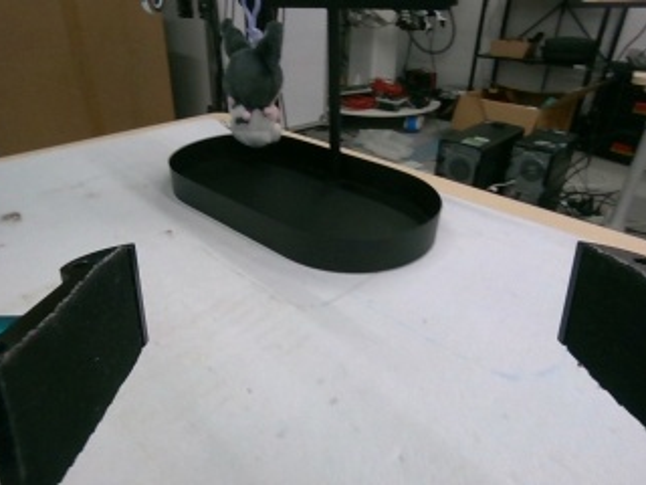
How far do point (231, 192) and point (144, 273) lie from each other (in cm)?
15.1

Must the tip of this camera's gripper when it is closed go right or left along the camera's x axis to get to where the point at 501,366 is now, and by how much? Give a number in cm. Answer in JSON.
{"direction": "right", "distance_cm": 9.6}

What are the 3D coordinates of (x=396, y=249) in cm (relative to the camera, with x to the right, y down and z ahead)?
(5.4, 0.5, 32.5)

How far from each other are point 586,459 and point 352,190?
1.006ft

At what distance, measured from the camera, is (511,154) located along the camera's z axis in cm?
162.4

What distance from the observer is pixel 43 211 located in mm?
405

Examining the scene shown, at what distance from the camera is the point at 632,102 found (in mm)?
2285

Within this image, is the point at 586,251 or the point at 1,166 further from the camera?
the point at 1,166

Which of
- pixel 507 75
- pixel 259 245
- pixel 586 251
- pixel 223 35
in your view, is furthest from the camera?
pixel 507 75

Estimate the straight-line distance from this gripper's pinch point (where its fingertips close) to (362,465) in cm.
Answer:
12.6

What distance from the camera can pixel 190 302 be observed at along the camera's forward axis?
0.293m

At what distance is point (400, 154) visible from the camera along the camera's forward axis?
246.7cm

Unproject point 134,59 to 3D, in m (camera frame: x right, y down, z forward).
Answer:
(-0.828, -0.801, 1.881)

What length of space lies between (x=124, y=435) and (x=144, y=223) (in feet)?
0.733

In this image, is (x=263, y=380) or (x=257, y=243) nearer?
(x=263, y=380)

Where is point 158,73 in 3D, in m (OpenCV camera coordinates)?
(-0.759, -0.777, 1.986)

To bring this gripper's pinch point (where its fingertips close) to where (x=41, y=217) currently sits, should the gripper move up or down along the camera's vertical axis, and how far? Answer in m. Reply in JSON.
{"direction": "up", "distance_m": 0.030}

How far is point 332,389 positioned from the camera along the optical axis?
0.234m

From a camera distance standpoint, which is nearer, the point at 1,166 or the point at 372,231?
the point at 372,231

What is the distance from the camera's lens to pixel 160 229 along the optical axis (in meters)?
0.379

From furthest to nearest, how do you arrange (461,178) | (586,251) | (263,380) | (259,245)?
(461,178), (259,245), (263,380), (586,251)

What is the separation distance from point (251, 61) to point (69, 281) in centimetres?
41.4

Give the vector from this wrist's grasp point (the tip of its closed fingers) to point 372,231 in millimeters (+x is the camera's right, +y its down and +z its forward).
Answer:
(38, -16, 269)

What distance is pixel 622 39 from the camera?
2496mm

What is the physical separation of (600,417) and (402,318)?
4.48 inches

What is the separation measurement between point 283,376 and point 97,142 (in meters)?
0.500

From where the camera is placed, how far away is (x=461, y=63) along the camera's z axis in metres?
3.186
